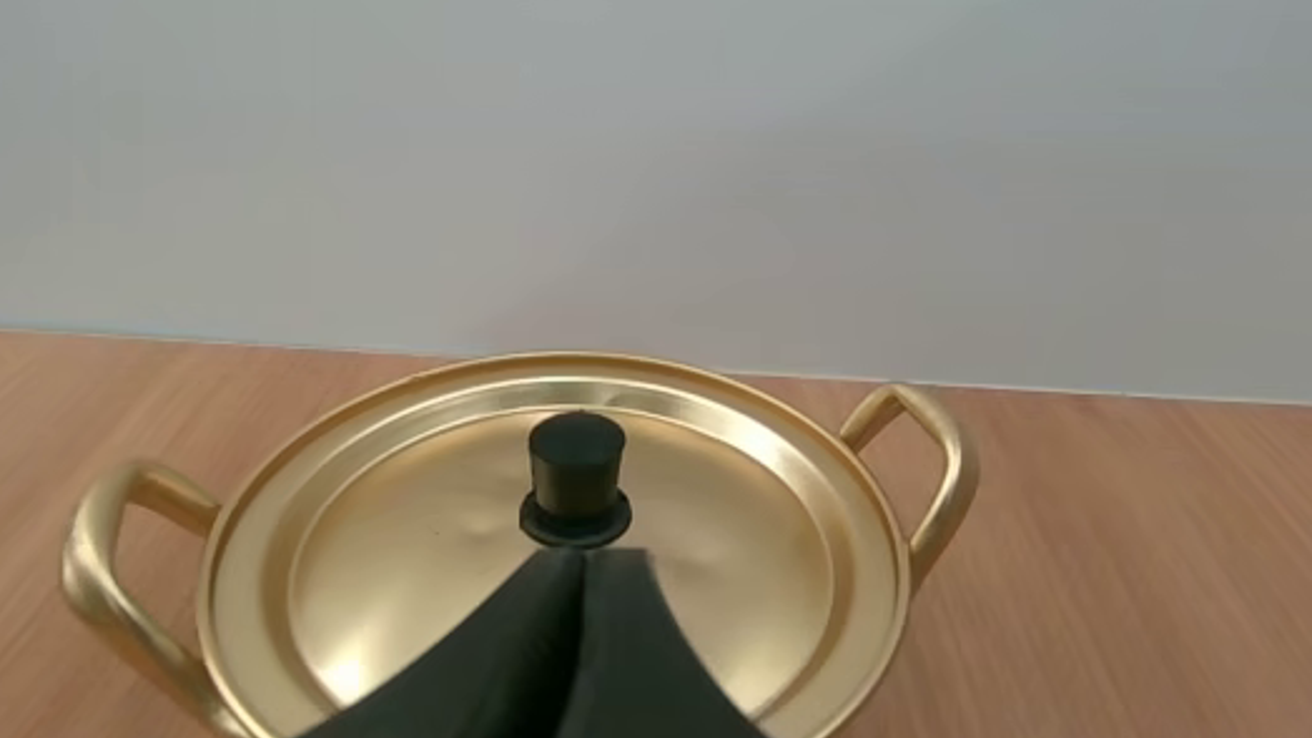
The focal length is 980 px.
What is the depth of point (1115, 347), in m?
0.447
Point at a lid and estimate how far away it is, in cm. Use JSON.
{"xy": [387, 520], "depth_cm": 24.6}
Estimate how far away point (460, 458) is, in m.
0.269
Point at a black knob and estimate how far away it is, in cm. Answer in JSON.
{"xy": [575, 505], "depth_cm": 23.3}
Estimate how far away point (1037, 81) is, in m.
0.386
